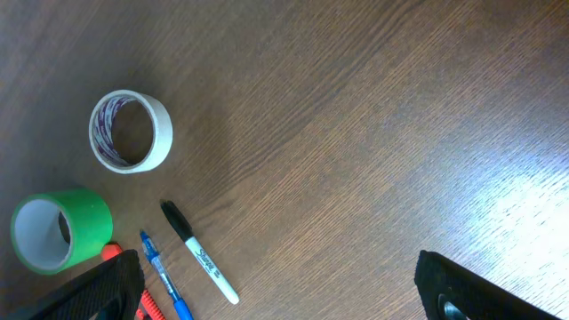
To blur out the tape roll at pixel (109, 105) for privacy, which half of the image should I blur, left or right? Answer in JSON.
Answer:
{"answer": "left"}
If the tape roll is the target, is a rightward correction in the camera view the wrong move? Answer in JSON.
Answer:
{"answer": "yes"}
